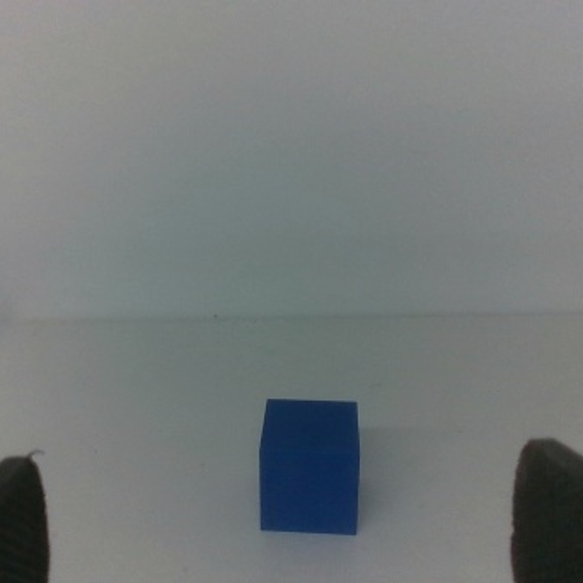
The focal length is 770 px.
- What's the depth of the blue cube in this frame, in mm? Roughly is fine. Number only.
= 384
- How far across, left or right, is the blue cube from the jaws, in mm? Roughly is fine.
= 24 to the right
